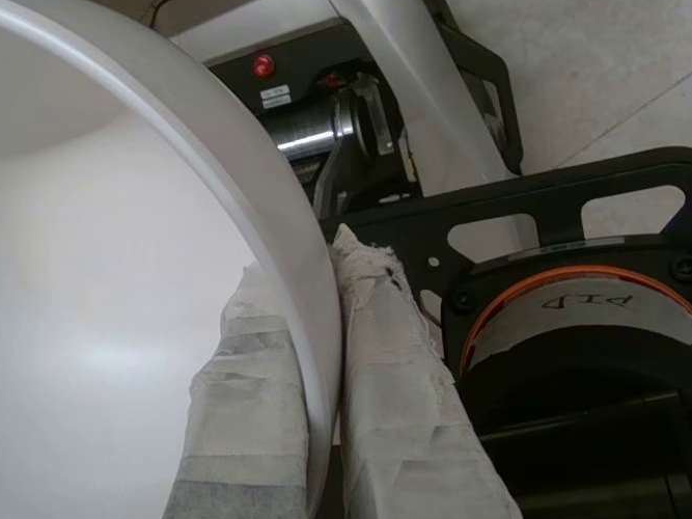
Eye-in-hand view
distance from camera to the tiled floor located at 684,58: 104.0 cm
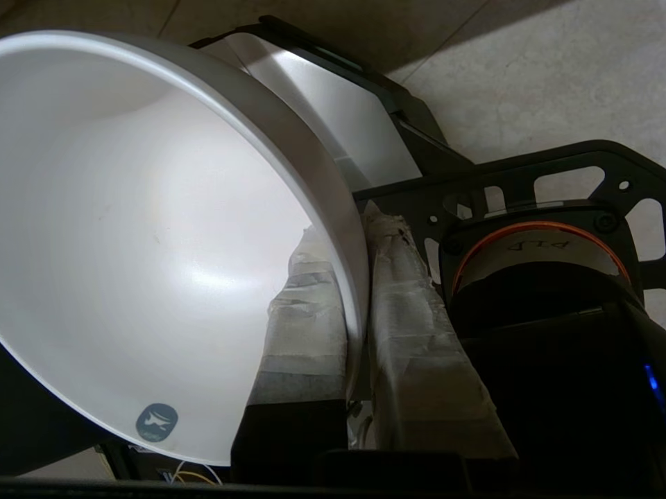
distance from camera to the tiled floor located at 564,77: 59.2 cm
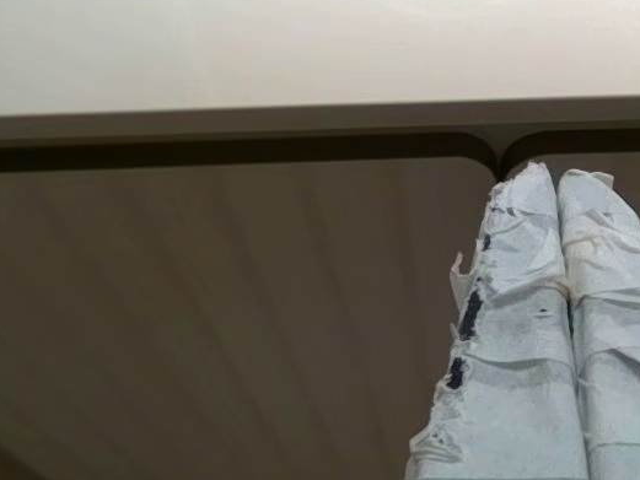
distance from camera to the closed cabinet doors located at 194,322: 52.3 cm
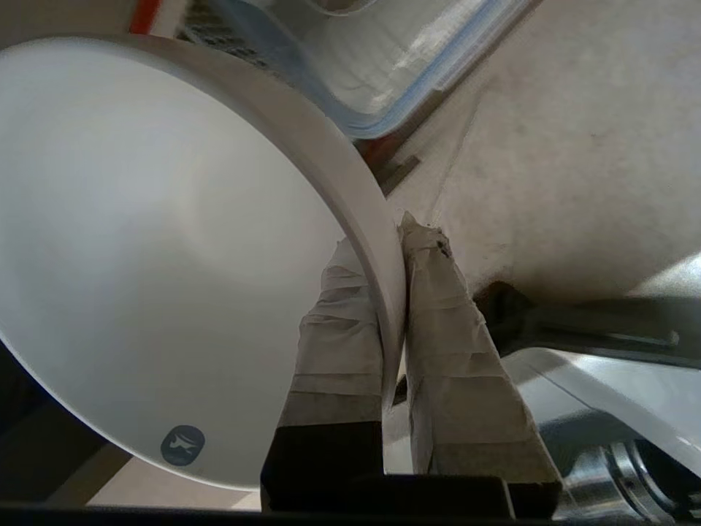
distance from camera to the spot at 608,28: 50.5 cm
